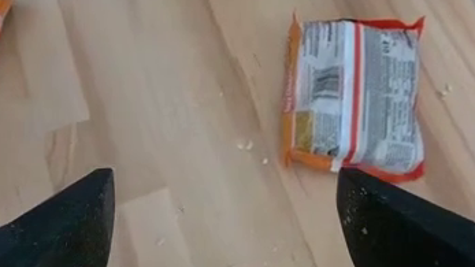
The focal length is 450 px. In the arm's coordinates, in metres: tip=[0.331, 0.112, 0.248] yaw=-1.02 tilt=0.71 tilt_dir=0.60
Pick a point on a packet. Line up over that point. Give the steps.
Packet: pixel (355, 95)
Spot straight below the gripper: (217, 244)
Offset right in the image ≈ 0.112 m
Offset up in the image ≈ 0.114 m
Image right, in the arm's axes = (cos(yaw), sin(yaw)) = (cos(-1.02), sin(-1.02)) = (0.523, -0.852)
Image up, in the arm's axes = (-sin(yaw), cos(yaw)) = (0.852, 0.523)
Move = offset right × image right + offset up × image up = 0.112 × (0.523, -0.852) + 0.114 × (0.852, 0.523) = (0.156, -0.036) m
Target = tip + move = (0.331, 0.112) + (0.156, -0.036) = (0.487, 0.076) m
Length of the move = √(0.156² + (-0.036)²) = 0.160 m
Lined up to begin with (within 0.02 m)? 0.160 ≥ 0.02, so no
